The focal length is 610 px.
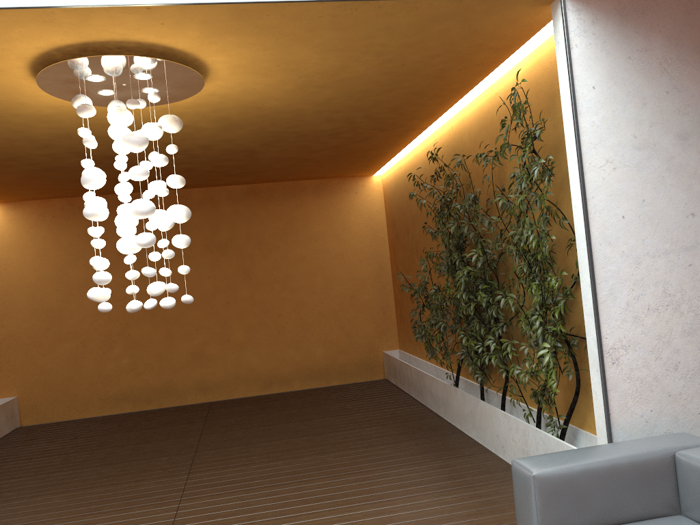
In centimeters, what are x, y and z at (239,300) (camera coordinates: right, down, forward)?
(-156, 54, 859)

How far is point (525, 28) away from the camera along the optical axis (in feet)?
12.4

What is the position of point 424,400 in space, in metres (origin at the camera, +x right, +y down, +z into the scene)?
(0.85, 1.57, 6.92)

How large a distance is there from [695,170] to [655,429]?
147 cm

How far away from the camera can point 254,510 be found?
422 cm

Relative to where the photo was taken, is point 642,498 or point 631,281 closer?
point 642,498

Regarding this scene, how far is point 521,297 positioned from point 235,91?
8.44ft

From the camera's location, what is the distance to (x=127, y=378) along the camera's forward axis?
8.31 metres

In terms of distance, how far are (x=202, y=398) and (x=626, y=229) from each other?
6587mm

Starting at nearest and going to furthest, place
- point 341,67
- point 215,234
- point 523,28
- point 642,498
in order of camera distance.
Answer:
point 642,498, point 523,28, point 341,67, point 215,234

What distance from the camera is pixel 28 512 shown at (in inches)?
183

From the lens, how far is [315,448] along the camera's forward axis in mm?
5613

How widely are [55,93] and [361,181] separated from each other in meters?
5.45

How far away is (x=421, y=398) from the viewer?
7025 millimetres

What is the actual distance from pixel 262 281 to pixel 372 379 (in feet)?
7.06

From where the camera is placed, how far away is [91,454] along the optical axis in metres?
6.18

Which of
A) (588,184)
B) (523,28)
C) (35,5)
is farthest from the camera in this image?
(523,28)

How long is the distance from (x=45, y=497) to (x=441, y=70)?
4619mm

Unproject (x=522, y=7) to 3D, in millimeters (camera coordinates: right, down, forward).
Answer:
(983, -1454, 3452)

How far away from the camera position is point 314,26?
11.3ft

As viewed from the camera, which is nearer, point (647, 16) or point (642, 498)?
point (642, 498)

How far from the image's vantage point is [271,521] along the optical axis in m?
4.01

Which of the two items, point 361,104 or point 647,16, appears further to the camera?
point 361,104
